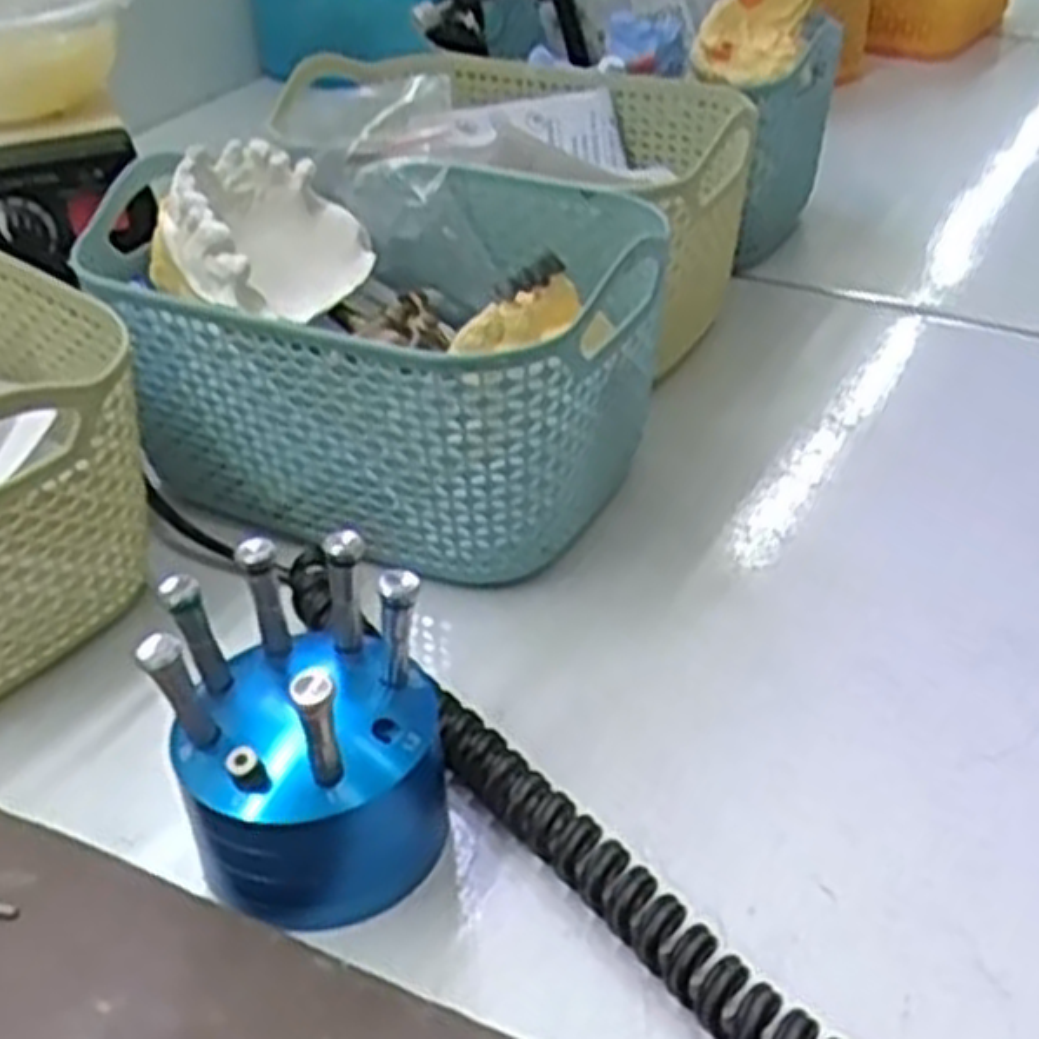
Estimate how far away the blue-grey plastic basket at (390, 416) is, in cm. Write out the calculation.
Endpoints: (72, 265), (668, 265)
Real size ≈ 18.7 cm
Size in pixels = 668 − 72 = 596 px
Focal length ≈ 1310 px
Depth = focal length × real size / size in pixels = 1310 × 18.7 / 596 = 41.1 cm
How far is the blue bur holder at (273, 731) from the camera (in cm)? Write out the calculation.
Endpoints: (328, 536), (326, 930)
Real size ≈ 8.7 cm
Size in pixels = √((328 − 326)² + (930 − 536)²) = 394 px
Depth = focal length × real size / size in pixels = 1310 × 8.7 / 394 = 28.9 cm
